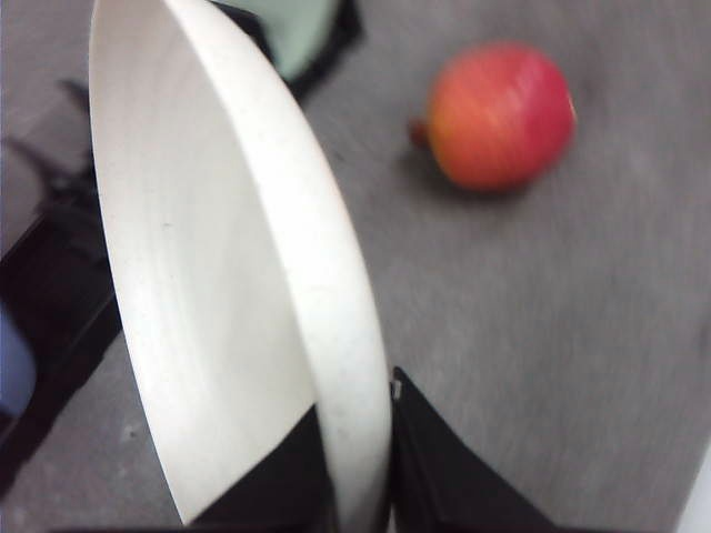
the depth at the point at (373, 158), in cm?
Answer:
34.8 cm
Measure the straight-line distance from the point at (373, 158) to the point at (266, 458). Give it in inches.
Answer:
11.2 in
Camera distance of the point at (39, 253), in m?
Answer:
0.360 m
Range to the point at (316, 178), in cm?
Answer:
8.1 cm
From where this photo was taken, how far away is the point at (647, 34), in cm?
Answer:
34.0 cm
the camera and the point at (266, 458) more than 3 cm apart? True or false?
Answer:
True
